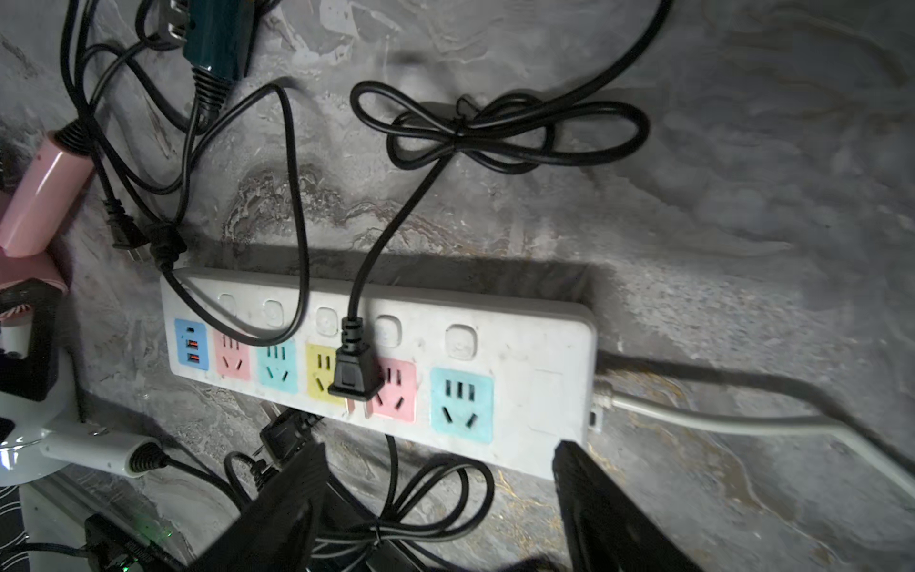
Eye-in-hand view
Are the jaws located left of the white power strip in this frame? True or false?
True
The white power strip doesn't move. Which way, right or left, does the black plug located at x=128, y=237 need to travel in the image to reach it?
Right
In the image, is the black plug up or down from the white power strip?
Up
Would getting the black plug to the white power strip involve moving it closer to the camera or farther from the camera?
Closer
